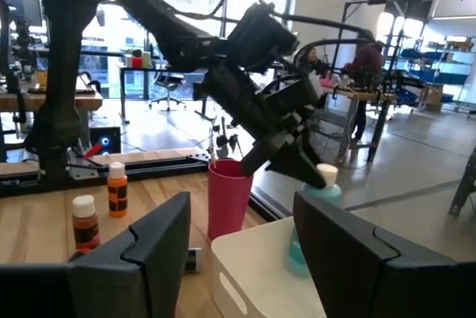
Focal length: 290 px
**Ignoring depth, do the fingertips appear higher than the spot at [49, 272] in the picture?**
yes

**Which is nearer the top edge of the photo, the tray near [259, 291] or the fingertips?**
the fingertips

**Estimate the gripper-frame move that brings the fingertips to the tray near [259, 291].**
42 millimeters right, 259 millimeters down, 210 millimeters forward

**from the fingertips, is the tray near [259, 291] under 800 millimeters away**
yes

